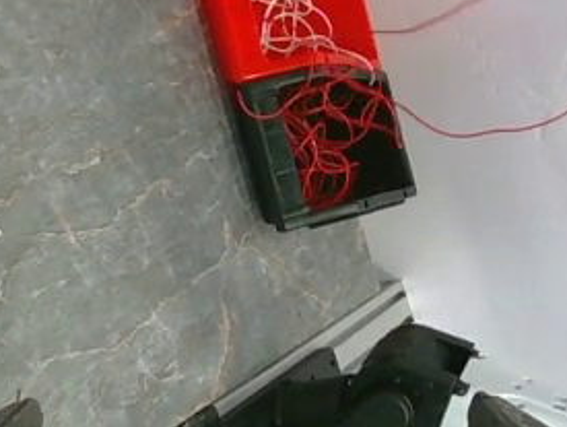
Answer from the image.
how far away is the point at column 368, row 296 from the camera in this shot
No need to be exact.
About 81 cm

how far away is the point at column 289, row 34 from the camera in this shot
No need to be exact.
About 69 cm

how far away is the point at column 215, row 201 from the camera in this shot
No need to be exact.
About 62 cm

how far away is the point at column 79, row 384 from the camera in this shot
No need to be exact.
About 46 cm

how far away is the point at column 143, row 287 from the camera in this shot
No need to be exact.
About 53 cm

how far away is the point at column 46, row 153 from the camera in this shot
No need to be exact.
About 49 cm

